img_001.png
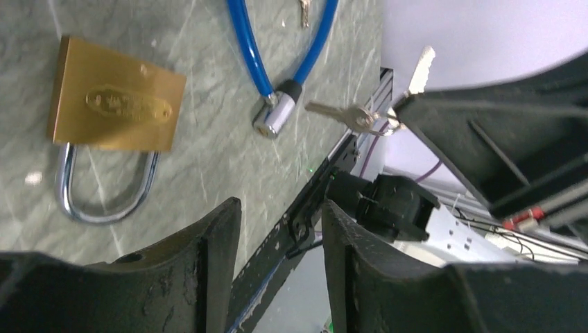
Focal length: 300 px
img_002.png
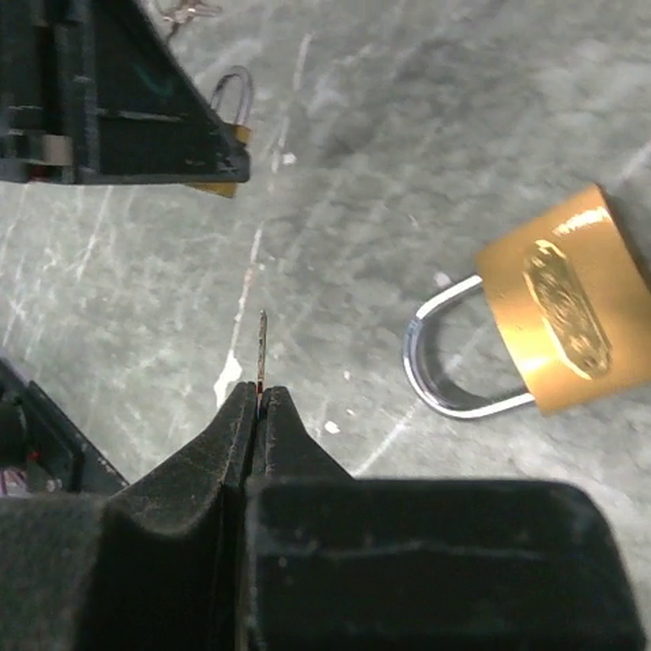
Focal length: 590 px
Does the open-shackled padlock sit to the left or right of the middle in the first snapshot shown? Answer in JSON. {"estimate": "left"}
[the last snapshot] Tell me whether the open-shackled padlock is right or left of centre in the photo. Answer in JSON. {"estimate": "right"}
